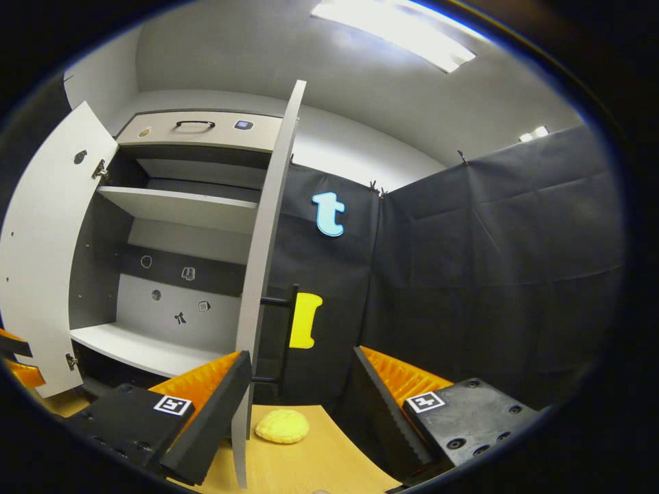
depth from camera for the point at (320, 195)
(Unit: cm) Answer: 117.0
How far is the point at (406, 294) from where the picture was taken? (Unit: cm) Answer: 98.1
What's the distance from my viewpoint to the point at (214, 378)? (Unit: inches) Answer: 3.5
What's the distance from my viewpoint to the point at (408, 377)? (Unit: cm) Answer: 9.4
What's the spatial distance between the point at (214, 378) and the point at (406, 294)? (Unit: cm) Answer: 100.5
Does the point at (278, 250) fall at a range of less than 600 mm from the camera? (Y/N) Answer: N
